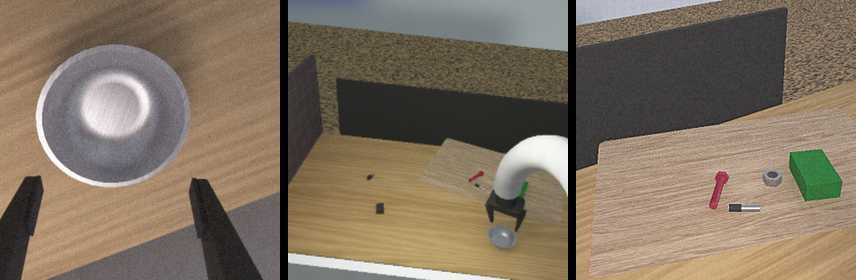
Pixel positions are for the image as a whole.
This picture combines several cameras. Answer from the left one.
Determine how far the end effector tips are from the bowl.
70 mm

